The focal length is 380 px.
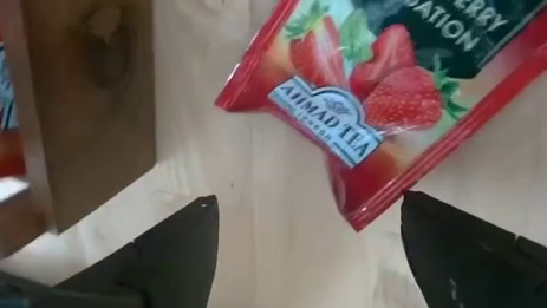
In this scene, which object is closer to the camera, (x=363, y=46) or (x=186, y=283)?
(x=186, y=283)

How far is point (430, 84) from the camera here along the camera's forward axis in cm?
10.1

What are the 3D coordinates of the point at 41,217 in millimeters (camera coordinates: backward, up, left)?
(-113, -19, 68)

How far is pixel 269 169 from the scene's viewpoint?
137mm

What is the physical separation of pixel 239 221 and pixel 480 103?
9.5 centimetres

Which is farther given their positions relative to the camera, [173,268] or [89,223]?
[89,223]

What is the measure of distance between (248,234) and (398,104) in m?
0.080

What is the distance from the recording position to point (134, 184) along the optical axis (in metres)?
0.166

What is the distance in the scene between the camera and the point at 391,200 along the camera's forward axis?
113 millimetres

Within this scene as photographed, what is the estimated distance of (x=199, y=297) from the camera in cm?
8.7

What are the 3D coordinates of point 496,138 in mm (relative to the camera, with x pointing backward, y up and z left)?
(-106, 4, -62)

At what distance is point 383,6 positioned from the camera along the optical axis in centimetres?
9.8

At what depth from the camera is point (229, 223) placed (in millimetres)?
155

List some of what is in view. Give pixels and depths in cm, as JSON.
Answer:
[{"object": "red strawberry tea sachet", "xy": [409, 60], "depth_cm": 10.1}]

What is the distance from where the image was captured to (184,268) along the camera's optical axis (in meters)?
0.077

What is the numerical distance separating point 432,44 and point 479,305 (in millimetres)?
62

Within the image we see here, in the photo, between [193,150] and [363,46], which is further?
[193,150]

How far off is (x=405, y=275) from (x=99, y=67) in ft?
0.401
